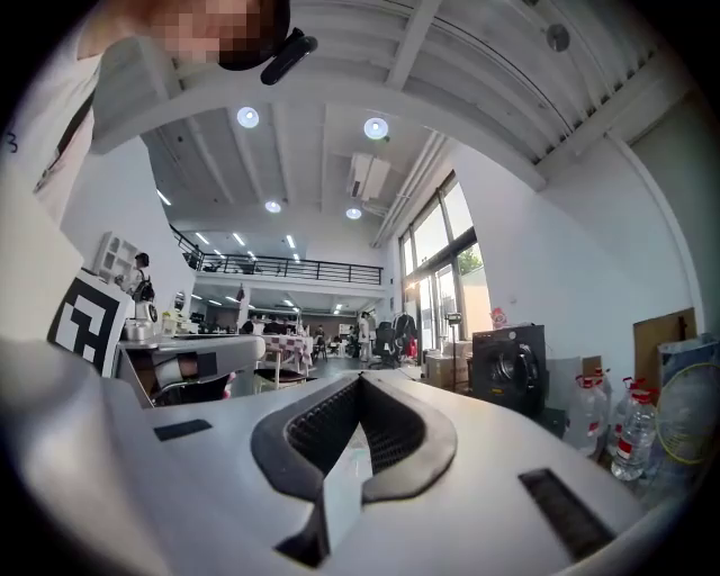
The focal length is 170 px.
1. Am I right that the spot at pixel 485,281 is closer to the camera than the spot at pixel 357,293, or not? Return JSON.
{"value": true}
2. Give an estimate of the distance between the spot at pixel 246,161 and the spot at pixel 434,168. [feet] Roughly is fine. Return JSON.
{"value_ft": 19}
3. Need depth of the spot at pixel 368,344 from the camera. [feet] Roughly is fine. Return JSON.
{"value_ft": 18}
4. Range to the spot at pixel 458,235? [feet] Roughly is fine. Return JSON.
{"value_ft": 11}
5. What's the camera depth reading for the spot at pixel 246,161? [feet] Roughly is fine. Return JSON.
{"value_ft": 14}
